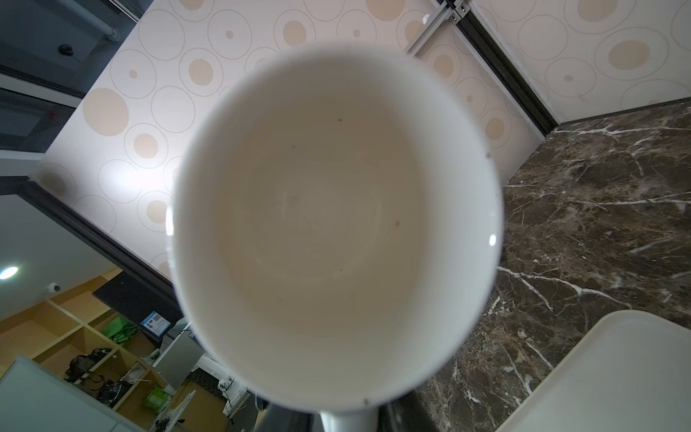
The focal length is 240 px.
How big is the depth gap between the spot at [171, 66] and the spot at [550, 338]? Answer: approximately 23.9 cm
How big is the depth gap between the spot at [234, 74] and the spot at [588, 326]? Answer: approximately 28.4 cm
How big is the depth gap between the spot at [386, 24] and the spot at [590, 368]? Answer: approximately 33.5 cm
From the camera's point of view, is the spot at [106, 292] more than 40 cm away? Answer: yes
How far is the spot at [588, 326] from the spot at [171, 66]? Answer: approximately 93.3 cm
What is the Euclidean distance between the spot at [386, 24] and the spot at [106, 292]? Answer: approximately 104.7 cm
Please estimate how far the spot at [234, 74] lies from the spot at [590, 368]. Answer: approximately 83.1 cm
